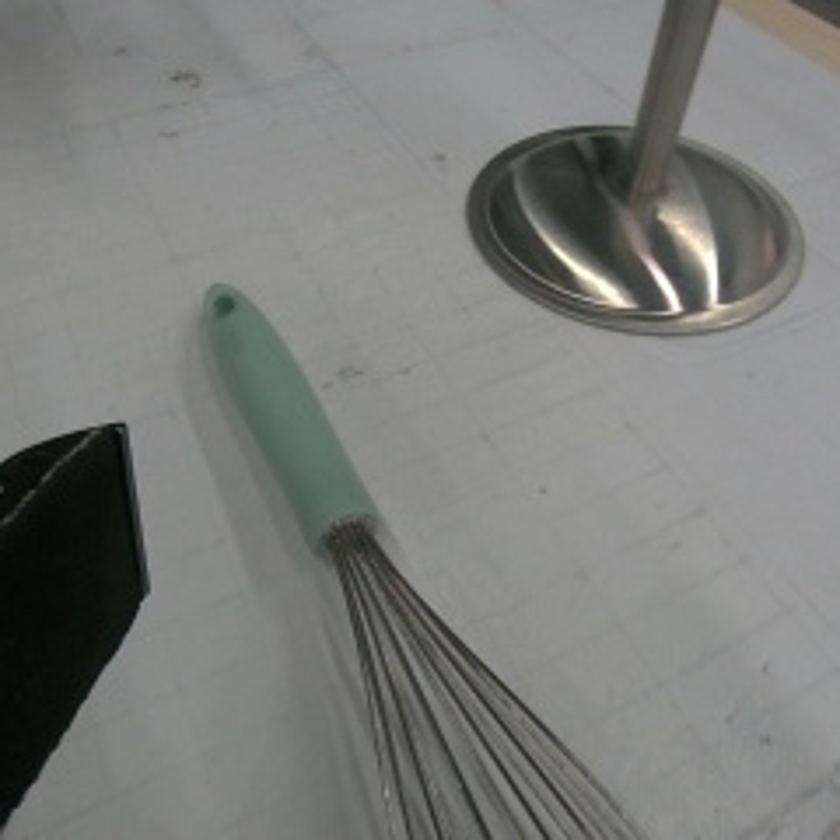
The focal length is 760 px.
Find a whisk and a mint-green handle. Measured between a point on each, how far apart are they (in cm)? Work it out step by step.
Whisk: pixel (484, 778), depth ≈ 19.4 cm
Mint-green handle: pixel (274, 393), depth ≈ 24.4 cm
Difference in the image plane ≈ 11.8 cm
Depth difference = 24.4 − 19.4 = 5.0 cm
Distance = √(difference in the image plane² + depth difference²) = √(11.8² + 5.0²) = 12.8 cm
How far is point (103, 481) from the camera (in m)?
0.08
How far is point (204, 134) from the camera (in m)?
0.38
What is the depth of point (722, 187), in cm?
34.5
